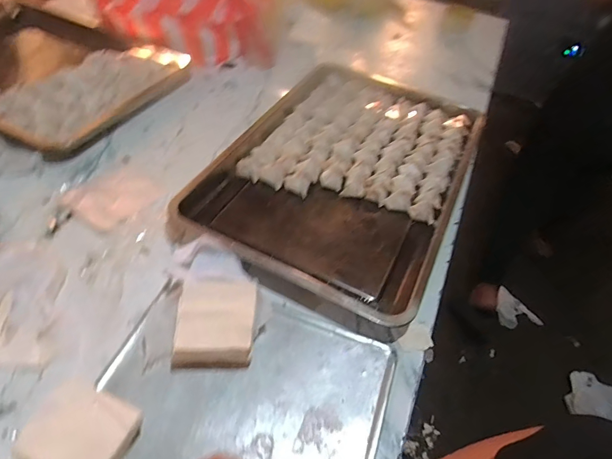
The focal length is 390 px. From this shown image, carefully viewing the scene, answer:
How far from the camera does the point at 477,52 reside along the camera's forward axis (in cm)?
113.9

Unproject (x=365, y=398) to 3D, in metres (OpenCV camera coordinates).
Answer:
(0.072, 0.206, 0.481)

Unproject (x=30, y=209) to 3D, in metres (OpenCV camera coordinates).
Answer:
(-0.451, -0.033, 0.646)

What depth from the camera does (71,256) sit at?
57.0 cm

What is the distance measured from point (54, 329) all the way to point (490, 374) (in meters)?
1.208

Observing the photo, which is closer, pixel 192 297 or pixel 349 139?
pixel 192 297

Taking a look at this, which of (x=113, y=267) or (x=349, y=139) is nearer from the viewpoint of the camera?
(x=113, y=267)

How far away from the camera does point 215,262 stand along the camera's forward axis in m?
0.554

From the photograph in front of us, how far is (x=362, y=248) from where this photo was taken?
0.650 metres

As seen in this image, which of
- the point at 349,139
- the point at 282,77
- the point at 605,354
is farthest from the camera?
the point at 605,354

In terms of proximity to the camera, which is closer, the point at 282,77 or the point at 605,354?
the point at 282,77

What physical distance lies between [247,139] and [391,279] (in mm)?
365

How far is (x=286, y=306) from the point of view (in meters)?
0.551

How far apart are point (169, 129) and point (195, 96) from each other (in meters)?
0.121

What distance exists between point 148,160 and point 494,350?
3.734 ft

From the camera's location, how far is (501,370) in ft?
4.022

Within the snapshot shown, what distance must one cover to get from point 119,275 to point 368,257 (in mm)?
380

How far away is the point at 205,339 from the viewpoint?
457mm

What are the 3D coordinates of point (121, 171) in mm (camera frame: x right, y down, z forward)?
(-330, -104, 706)

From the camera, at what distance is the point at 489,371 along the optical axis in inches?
48.90

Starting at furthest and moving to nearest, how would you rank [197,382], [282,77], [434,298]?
1. [282,77]
2. [434,298]
3. [197,382]

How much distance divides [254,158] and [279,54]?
452 mm

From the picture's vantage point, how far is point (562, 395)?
3.848ft
